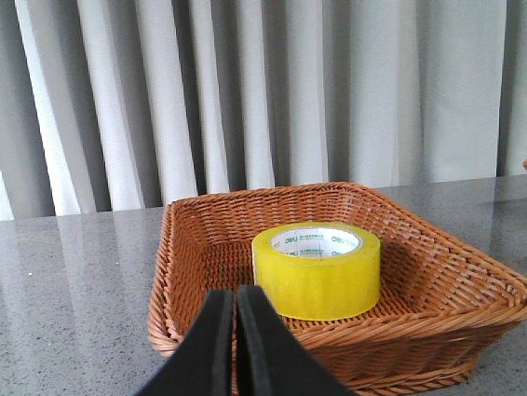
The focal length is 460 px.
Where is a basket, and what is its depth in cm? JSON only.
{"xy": [493, 280], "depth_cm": 31.3}
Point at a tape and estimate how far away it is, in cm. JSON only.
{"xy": [317, 270], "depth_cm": 35.3}
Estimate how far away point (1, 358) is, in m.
0.369
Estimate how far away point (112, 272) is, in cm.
52.1
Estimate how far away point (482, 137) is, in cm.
77.6
